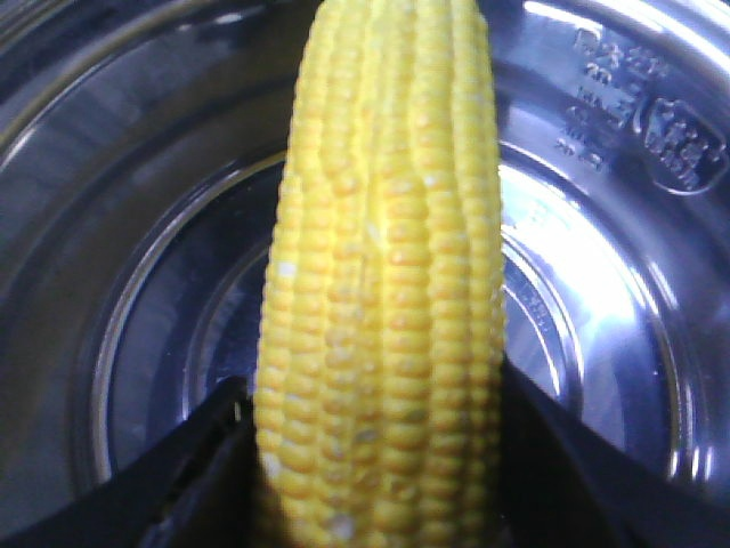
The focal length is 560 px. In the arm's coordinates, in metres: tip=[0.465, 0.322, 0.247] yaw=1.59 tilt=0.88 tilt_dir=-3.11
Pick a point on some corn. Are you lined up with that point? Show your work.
Corn: pixel (382, 263)
Spot straight below the gripper: (375, 415)
Gap right in the picture ≈ 0.002 m
Gap up in the picture ≈ 0.015 m
Picture right, in the arm's axes = (cos(yaw), sin(yaw)) = (cos(1.59), sin(1.59)) = (-0.019, 1.000)
Picture up, in the arm's axes = (-sin(yaw), cos(yaw)) = (-1.000, -0.019)
Move = gap right × picture right + gap up × picture up = 0.002 × (-0.019, 1.000) + 0.015 × (-1.000, -0.019) = (-0.015, 0.002) m
Target = tip + move = (0.465, 0.322) + (-0.015, 0.002) = (0.450, 0.324) m
Length of the move = √((-0.015)² + 0.002²) = 0.015 m
Lined up (within 0.02 m)? 0.015 < 0.02, so yes
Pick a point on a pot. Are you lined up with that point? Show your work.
Pot: pixel (138, 228)
Spot straight below the gripper: (375, 415)
Gap right in the picture ≈ -0.077 m
Gap up in the picture ≈ 0.072 m
Picture right, in the arm's axes = (cos(yaw), sin(yaw)) = (cos(1.59), sin(1.59)) = (-0.019, 1.000)
Picture up, in the arm's axes = (-sin(yaw), cos(yaw)) = (-1.000, -0.019)
Move = gap right × picture right + gap up × picture up = -0.077 × (-0.019, 1.000) + 0.072 × (-1.000, -0.019) = (-0.071, -0.078) m
Target = tip + move = (0.465, 0.322) + (-0.071, -0.078) = (0.394, 0.244) m
Length of the move = √((-0.071)² + (-0.078)²) = 0.105 m
Lined up (within 0.02 m)? 0.105 ≥ 0.02, so no
